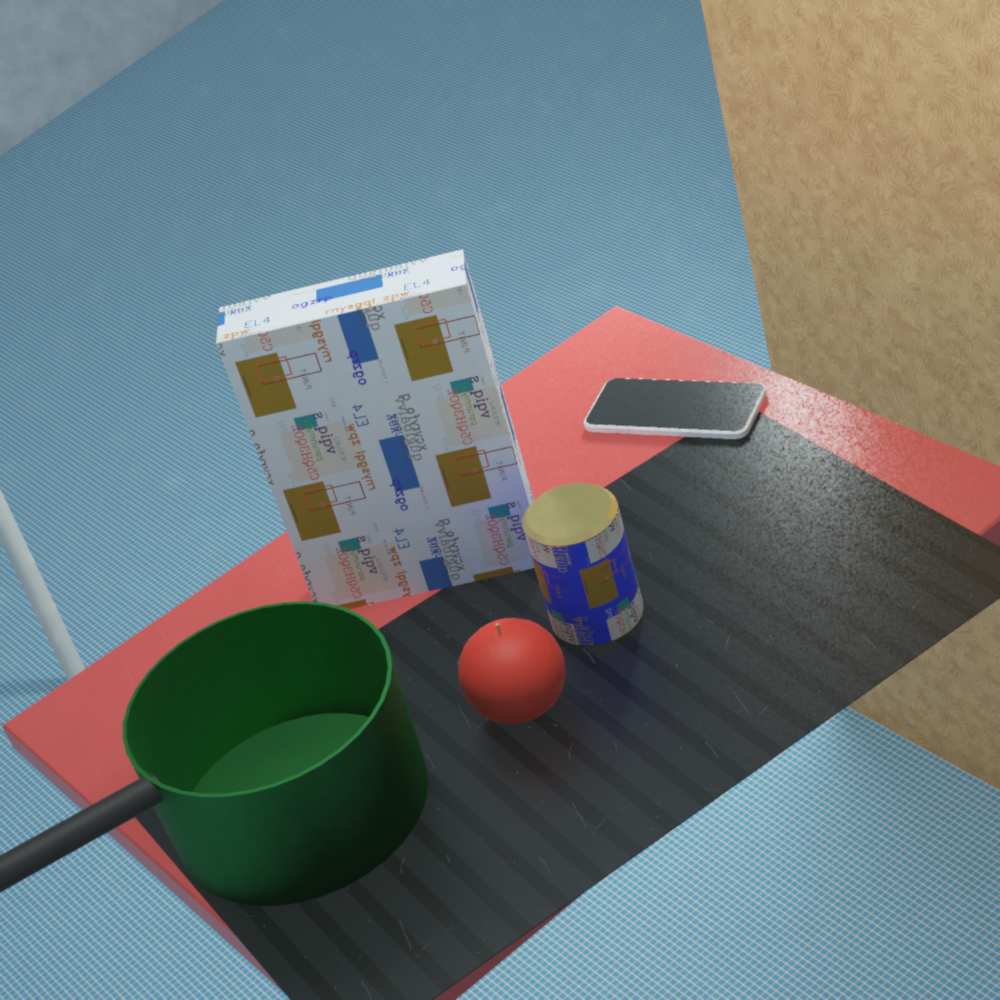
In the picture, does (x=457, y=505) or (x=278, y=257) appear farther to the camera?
(x=278, y=257)

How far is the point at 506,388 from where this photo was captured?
1.959 metres

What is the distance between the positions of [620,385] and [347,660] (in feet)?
1.430

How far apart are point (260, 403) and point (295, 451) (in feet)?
0.170

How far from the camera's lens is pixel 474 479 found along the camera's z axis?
1.681 metres

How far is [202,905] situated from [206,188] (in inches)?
102.42

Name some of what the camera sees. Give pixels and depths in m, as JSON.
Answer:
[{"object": "phone", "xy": [676, 408], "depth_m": 1.854}, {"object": "box", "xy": [382, 430], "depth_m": 1.648}]

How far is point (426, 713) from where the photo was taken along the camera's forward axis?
64.12 inches

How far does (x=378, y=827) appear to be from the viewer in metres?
1.498

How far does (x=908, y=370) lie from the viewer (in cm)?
204.2

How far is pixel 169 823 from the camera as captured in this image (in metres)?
1.495

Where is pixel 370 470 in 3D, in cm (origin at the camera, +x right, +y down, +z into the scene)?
(-10.2, -2.3, 167.0)

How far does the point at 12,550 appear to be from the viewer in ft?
8.893

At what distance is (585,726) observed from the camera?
157.6 cm

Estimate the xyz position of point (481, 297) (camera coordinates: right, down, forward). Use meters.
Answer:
(-0.030, -0.326, 3.414)

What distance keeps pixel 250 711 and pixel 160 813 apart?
157 mm

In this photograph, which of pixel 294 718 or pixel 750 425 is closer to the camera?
pixel 294 718

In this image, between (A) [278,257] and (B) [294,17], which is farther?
(B) [294,17]
